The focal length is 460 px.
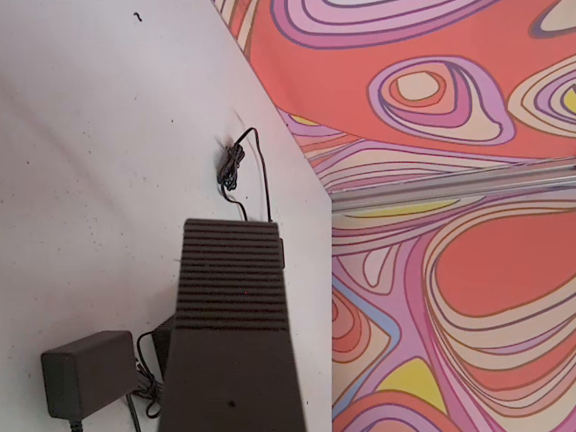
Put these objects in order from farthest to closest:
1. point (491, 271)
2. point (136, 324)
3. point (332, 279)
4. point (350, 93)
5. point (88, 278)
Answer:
point (332, 279) > point (491, 271) > point (350, 93) > point (136, 324) > point (88, 278)

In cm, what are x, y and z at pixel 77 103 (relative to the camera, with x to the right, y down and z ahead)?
(-13.4, -6.6, 28.6)

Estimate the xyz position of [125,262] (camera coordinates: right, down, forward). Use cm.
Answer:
(-11.4, 3.1, 30.9)

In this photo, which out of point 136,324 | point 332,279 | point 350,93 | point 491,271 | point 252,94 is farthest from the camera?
point 332,279

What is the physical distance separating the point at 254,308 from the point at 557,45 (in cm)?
66.6

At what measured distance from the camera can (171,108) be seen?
39.1 centimetres

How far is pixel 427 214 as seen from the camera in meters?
0.911

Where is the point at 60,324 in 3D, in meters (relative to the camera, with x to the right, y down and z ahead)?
(-0.132, 0.058, 0.246)

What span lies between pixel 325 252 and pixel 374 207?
0.180 metres

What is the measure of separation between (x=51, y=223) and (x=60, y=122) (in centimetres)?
5.9

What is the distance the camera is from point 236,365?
0.264ft

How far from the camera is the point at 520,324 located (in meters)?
0.790

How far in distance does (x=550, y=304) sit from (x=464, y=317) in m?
0.125

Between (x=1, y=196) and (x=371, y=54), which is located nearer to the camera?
(x=1, y=196)

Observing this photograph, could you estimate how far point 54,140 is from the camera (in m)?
0.263

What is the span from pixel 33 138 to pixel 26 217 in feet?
0.141

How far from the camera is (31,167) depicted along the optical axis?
0.798 feet

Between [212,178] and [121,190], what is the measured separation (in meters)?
0.140

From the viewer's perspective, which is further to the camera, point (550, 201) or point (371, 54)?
point (550, 201)

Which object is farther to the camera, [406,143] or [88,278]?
[406,143]

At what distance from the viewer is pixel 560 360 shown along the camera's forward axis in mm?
752

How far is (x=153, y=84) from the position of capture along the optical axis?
0.370m

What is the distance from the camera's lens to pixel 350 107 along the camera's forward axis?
722 millimetres
